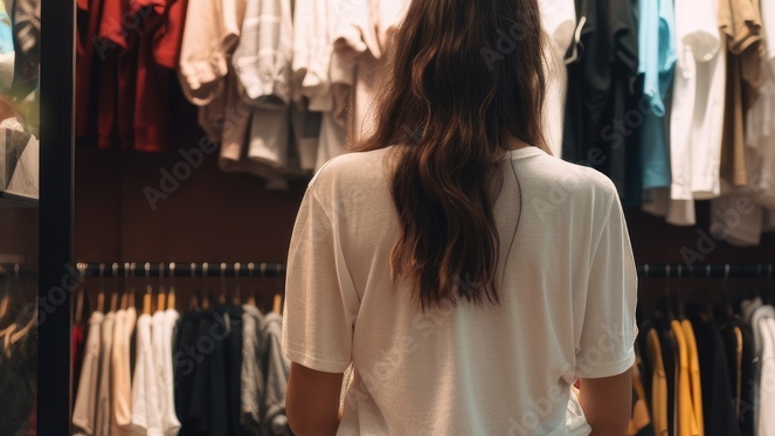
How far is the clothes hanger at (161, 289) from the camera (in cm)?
344.5
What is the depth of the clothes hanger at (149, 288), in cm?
344.7
